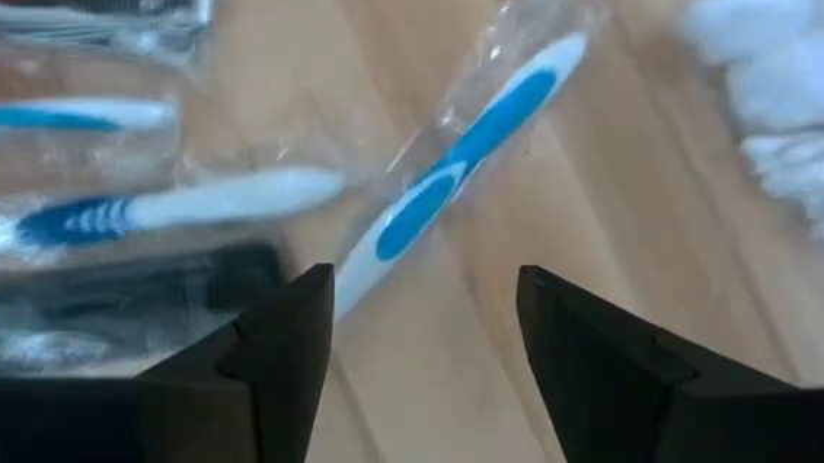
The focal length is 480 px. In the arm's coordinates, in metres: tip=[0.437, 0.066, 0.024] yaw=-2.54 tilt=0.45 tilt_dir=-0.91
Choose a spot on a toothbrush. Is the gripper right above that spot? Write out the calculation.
Toothbrush: pixel (405, 220)
Spot straight below the gripper: (419, 273)
Offset right in the picture ≈ -0.005 m
Offset up in the picture ≈ 0.016 m
Picture right, in the arm's axes = (cos(yaw), sin(yaw)) = (cos(-2.54), sin(-2.54)) = (-0.824, -0.566)
Picture up, in the arm's axes = (-sin(yaw), cos(yaw)) = (0.566, -0.824)
Move = offset right × picture right + offset up × picture up = -0.005 × (-0.824, -0.566) + 0.016 × (0.566, -0.824) = (0.013, -0.010) m
Target = tip + move = (0.437, 0.066) + (0.013, -0.010) = (0.450, 0.056) m
Distance to move = √(0.013² + (-0.010)²) = 0.016 m
Lined up (within 0.02 m)? 0.016 < 0.02, so yes
